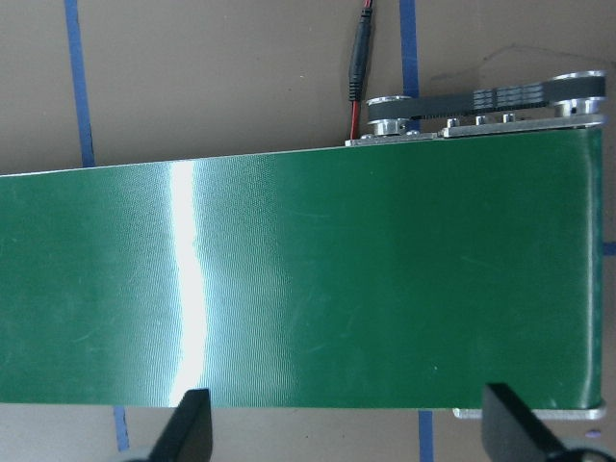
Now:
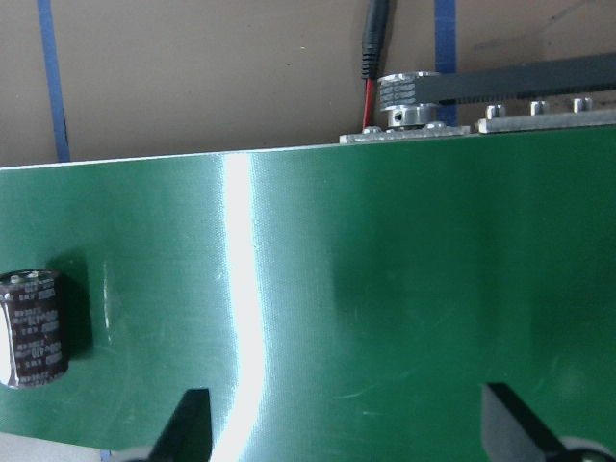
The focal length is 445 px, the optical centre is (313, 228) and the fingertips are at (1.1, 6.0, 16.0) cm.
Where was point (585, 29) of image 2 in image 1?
[509, 64]
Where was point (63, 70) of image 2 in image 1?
[90, 91]
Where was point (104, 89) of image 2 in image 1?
[129, 107]
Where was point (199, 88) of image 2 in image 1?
[214, 106]
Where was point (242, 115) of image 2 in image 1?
[251, 127]
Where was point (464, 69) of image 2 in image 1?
[424, 94]
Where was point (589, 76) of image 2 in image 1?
[517, 99]
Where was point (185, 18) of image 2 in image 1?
[203, 50]
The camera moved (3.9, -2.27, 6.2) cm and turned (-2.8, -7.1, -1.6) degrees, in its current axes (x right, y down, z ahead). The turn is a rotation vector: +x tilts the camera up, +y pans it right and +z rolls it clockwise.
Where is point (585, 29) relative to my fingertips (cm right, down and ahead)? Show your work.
Same point in image 1: (509, 64)
Lens distortion: small
Without the rotation = (509, 64) rotated by (2.8, 7.1, 1.6) degrees = (589, 34)
Disparity in y = 34 - 29 = 5 px, too small to triangulate
Depth by eye ≈ 20.3 cm
Right of the camera = (x - centre x) * depth / focal length = (585 - 313) * 20.3 / 445 = 12.4 cm
Down from the camera = (y - centre y) * depth / focal length = (29 - 228) * 20.3 / 445 = -9.1 cm
From the fingertips = (right, down, depth) - fingertips = (12.4, -9.1, 20.3) - (1.1, 6.0, 16.0) = (11.3, -15.1, 4.3) cm
Would the fingertips close on that exact spot? no
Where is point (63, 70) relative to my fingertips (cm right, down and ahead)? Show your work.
Same point in image 1: (90, 91)
Lens distortion: small
Without the rotation = (90, 91) rotated by (2.8, 7.1, 1.6) degrees = (156, 69)
Disparity in x = 156 - 63 = 93 px
Pixels from centre = 156 - 313 = -157 px
Depth = (focal length * move right - pixels from centre * move ahead) / disparity = (445 * 3.9 - (-157) * 6.2) / 93 = (1735.5 - (-973.4)) / 93 = 2708.9 / 93 = 29.1 cm
Right of the camera ≈ -16.5 cm
Down from the camera ≈ -10.3 cm
From the fingertips = (right, down, depth) - fingertips = (-16.5, -10.3, 29.1) - (1.1, 6.0, 16.0) = (-17.6, -16.3, 13.1) cm
Would the fingertips close on that exact spot? no
